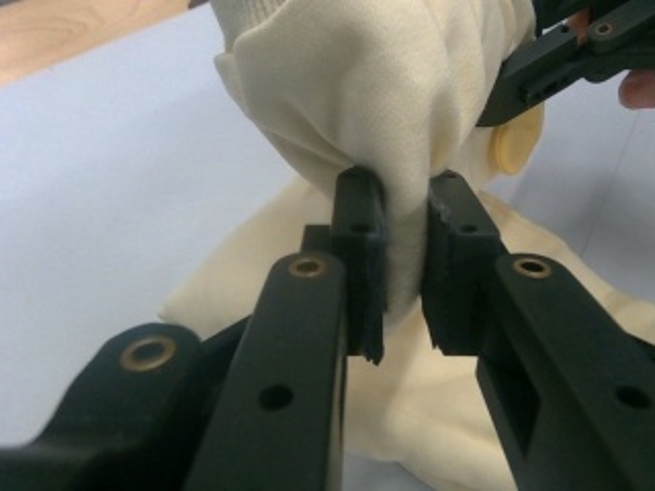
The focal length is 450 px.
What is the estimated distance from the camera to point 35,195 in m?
0.213

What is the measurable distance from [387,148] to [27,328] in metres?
0.160

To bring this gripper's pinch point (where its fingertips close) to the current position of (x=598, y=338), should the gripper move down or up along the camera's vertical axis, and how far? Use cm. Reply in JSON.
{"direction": "down", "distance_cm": 1.8}

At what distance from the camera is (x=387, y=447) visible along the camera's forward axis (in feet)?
0.494

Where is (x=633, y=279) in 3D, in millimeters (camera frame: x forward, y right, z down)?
(232, 170, 19)

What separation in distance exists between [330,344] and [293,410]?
0.038 feet

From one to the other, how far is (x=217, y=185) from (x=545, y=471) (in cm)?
20.1

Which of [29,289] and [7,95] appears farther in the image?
[7,95]

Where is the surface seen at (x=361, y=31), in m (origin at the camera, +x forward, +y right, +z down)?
(0.088, 0.007, -0.042)

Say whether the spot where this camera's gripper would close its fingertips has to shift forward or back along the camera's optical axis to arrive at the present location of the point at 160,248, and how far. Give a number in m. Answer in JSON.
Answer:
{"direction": "forward", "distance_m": 0.099}

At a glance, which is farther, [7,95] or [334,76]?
[7,95]

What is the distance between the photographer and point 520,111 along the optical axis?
155 mm

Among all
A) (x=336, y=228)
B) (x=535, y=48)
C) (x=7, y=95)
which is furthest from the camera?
(x=7, y=95)

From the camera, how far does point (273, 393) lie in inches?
2.22

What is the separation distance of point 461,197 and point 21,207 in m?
0.199

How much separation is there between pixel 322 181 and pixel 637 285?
0.674 ft

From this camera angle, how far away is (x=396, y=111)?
94 mm

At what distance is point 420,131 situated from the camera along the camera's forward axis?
9.7 cm

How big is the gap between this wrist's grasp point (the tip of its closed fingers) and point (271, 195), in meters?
0.134

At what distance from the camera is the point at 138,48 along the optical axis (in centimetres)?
28.4

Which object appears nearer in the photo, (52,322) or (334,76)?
(334,76)

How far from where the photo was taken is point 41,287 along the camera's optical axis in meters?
0.189

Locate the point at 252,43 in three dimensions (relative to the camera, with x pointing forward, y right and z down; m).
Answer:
(0.097, -0.016, -0.043)

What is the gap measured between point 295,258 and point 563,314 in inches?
1.80

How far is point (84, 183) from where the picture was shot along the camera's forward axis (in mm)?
220

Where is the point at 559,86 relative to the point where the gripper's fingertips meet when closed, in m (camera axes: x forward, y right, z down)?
(0.040, 0.067, -0.051)

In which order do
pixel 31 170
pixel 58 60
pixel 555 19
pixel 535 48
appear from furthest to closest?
pixel 58 60 > pixel 31 170 > pixel 555 19 > pixel 535 48
